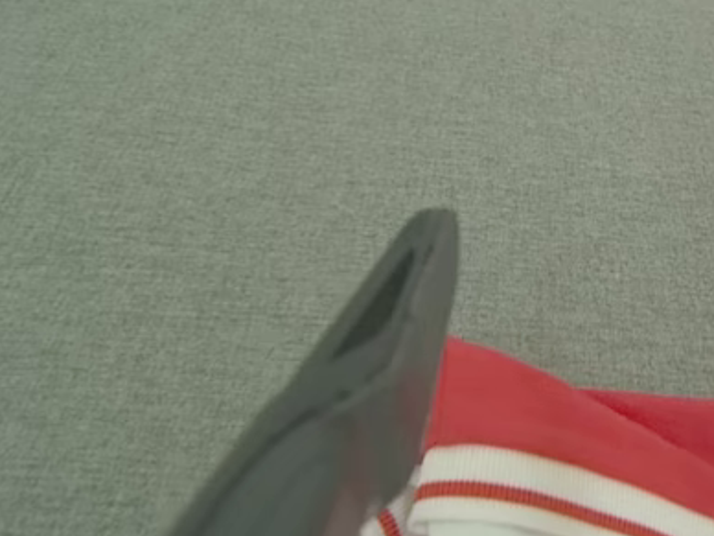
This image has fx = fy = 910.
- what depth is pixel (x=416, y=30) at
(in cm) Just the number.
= 32.6
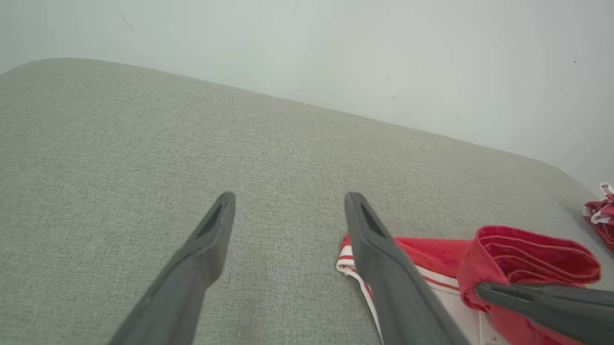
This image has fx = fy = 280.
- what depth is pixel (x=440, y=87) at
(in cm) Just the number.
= 64.0
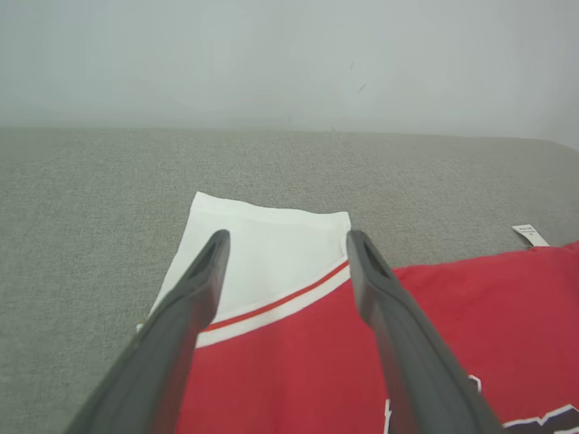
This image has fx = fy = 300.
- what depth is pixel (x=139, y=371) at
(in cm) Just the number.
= 5.8
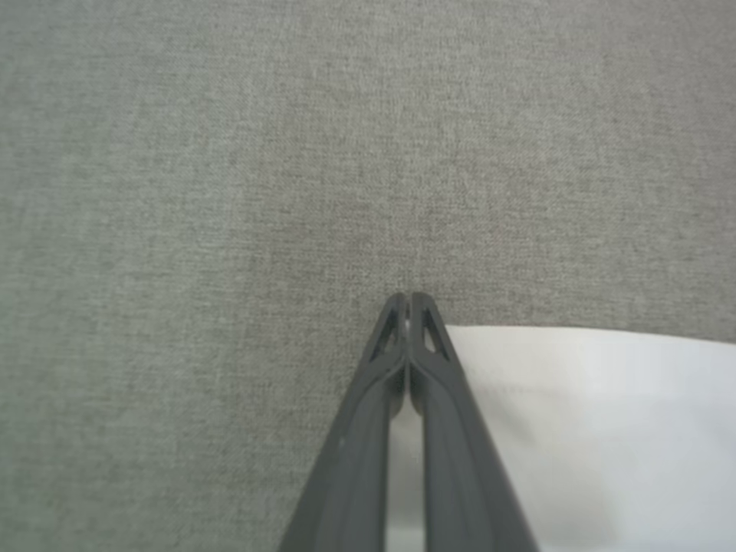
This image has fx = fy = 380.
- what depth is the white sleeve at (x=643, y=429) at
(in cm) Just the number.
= 8.2
